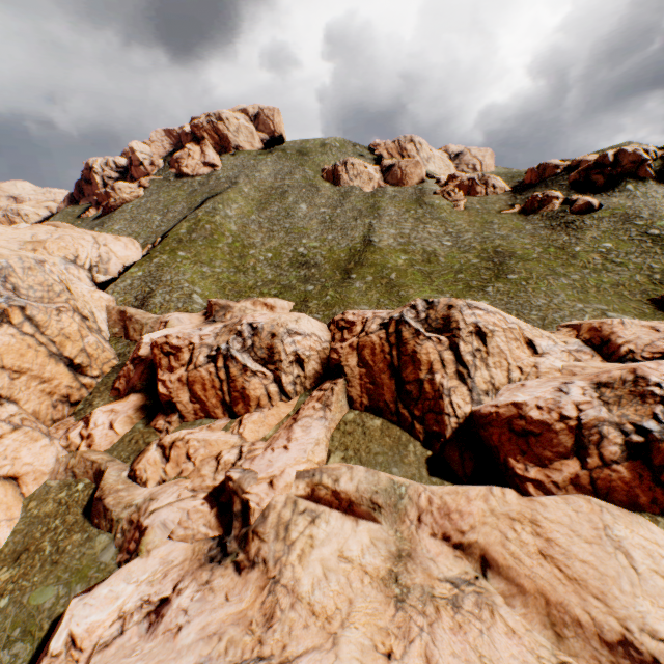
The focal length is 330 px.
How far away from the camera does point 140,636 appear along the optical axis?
616 inches

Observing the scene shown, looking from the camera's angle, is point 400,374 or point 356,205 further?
point 356,205

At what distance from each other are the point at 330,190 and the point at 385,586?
76.7 metres

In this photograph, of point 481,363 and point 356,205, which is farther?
point 356,205

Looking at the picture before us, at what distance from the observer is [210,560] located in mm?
18109

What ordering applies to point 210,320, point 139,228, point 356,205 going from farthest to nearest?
point 139,228, point 356,205, point 210,320

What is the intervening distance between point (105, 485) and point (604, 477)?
32235mm

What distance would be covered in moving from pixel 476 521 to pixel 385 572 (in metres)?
5.72

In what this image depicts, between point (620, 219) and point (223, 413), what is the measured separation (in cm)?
5910

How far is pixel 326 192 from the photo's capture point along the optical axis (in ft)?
252

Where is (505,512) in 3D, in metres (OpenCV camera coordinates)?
(9.28, 9.62, 17.73)

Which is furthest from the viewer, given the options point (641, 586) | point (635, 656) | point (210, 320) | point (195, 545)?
point (210, 320)

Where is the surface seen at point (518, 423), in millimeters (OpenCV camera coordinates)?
(11438, 5639, 20391)

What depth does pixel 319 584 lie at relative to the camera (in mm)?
15367

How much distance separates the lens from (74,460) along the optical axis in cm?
2781

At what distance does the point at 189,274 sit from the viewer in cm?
5169

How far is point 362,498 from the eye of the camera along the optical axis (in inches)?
771

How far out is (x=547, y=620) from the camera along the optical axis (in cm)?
1395

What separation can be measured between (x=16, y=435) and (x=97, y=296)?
74.9 feet

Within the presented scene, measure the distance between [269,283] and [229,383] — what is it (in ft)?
83.7

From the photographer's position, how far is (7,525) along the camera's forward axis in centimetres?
2372

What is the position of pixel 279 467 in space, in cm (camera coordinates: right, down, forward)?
(-346, 895, 2194)

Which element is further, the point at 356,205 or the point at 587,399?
the point at 356,205
